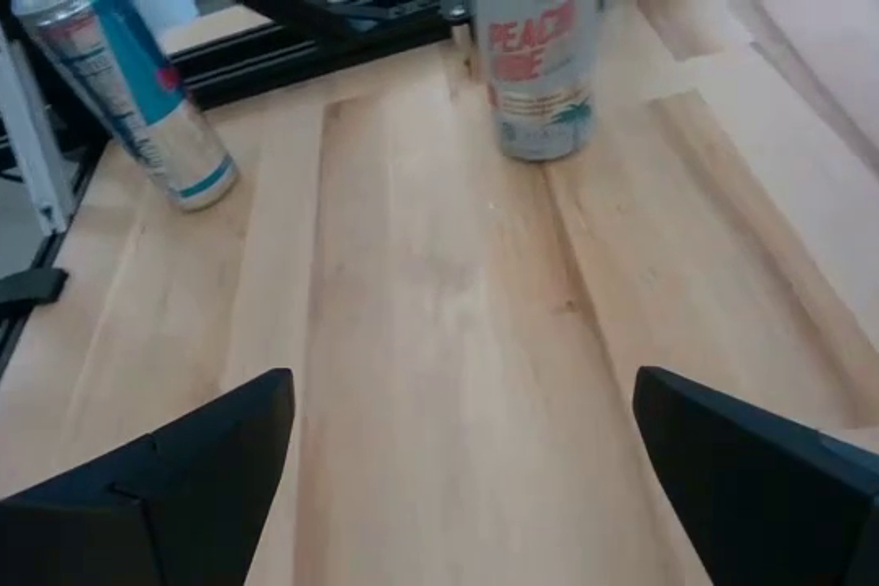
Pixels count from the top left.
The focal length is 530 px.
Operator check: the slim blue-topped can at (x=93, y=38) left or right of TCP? left
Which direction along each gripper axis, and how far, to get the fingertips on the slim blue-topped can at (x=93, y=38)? Left 6.9 inches, up 3.3 inches, forward 7.7 inches.
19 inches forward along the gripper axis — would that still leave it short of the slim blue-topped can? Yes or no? No.
